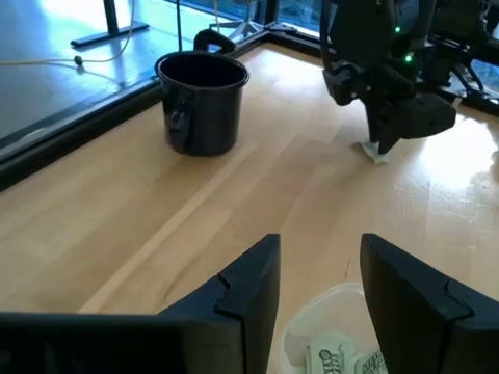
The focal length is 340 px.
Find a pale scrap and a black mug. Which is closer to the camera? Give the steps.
Pale scrap: pixel (372, 153), depth ≈ 47.6 cm
Black mug: pixel (202, 102), depth ≈ 34.5 cm
Comparison: 34.5 < 47.6
Closer to the camera: black mug
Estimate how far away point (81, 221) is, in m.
0.293
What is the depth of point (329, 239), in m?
0.336
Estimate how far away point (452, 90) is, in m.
0.654
